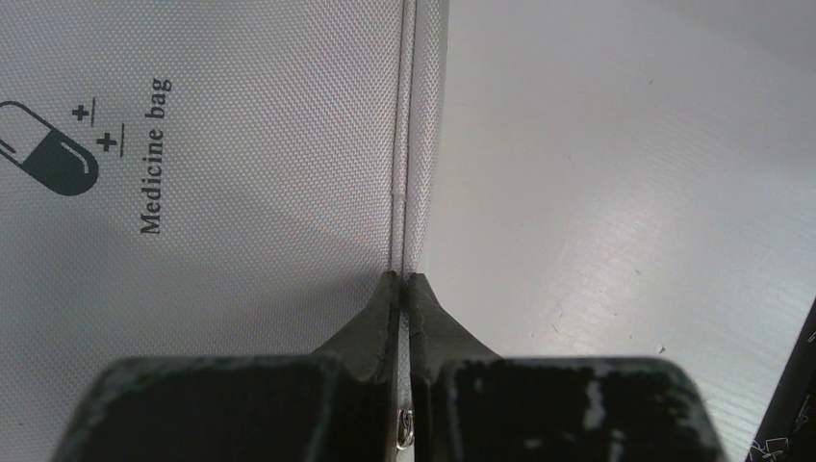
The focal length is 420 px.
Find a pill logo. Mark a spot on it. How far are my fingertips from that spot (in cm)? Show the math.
Where the fingertips would meet: at (405, 282), depth ~ 14.9 cm
Pill logo: at (49, 156), depth ~ 15.5 cm
Ahead = object depth - fingertip depth = 15.5 - 14.9 = 0.6 cm
Right of the fingertips ~ -13.4 cm
Down from the fingertips ~ -4.7 cm
Total distance = sqrt(ahead**2 + right**2 + down**2) = sqrt(0.6**2 + (-13.4)**2 + (-4.7)**2) = 14.2 cm
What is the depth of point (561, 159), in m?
0.24
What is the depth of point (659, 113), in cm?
23.7
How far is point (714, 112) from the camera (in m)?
0.24
